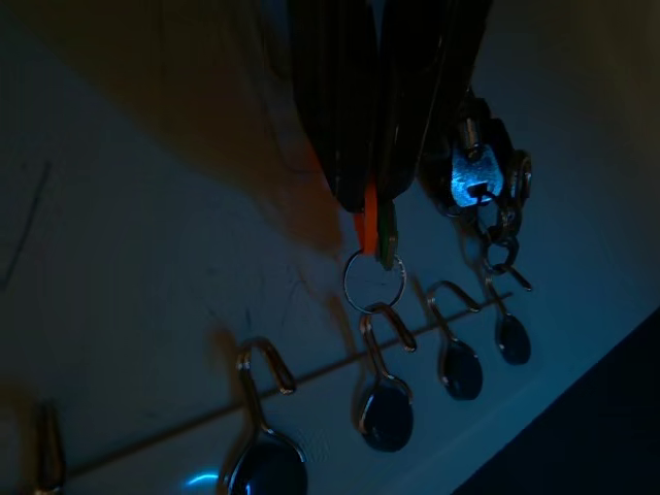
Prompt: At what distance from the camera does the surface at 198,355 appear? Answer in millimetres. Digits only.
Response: 97

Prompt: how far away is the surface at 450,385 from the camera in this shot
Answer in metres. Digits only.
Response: 0.145

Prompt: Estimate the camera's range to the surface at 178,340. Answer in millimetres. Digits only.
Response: 95

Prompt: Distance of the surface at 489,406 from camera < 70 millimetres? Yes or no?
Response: no

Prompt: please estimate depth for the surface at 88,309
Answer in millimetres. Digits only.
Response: 85

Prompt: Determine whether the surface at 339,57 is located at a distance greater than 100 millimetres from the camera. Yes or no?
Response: no

